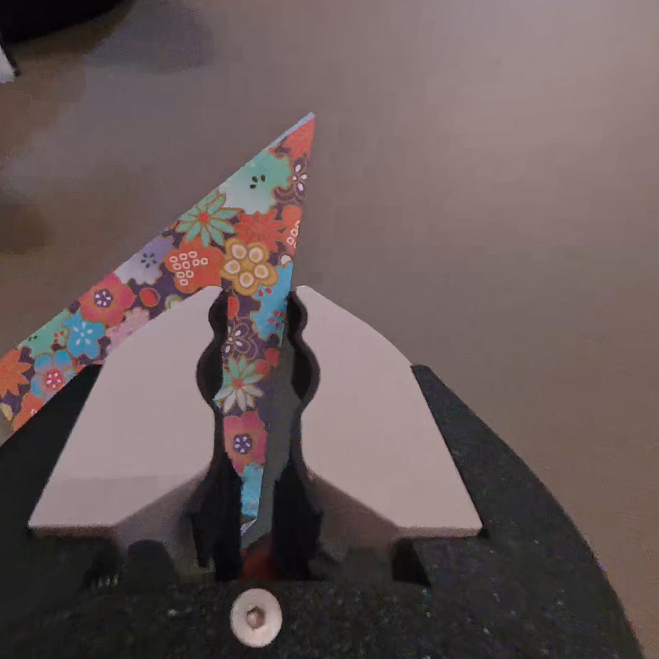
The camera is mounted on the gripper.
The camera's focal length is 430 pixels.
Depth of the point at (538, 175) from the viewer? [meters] 0.152 m.
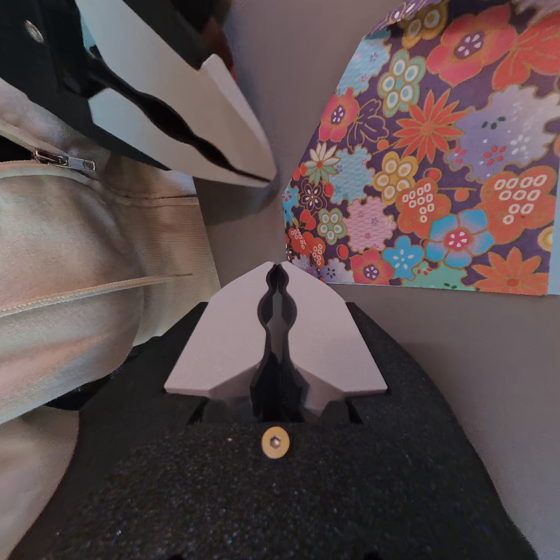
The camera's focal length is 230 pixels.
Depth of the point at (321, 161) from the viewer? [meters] 0.116 m.
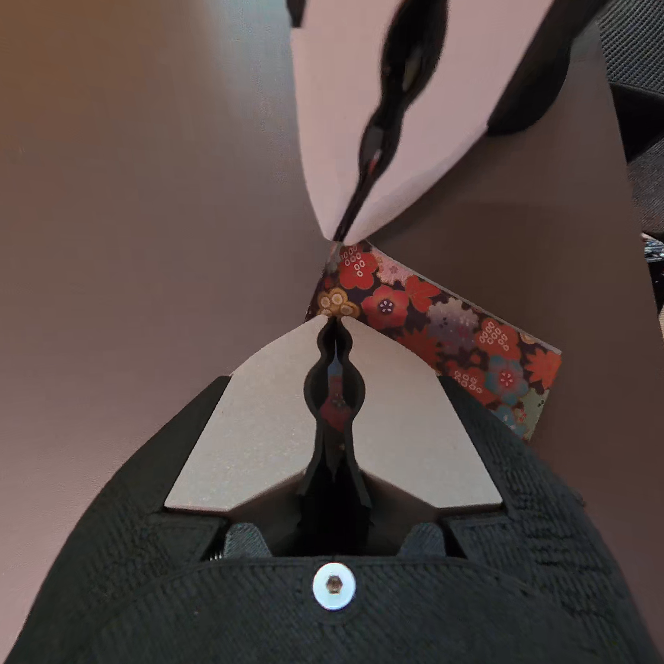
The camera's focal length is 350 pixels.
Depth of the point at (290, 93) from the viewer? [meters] 0.172 m.
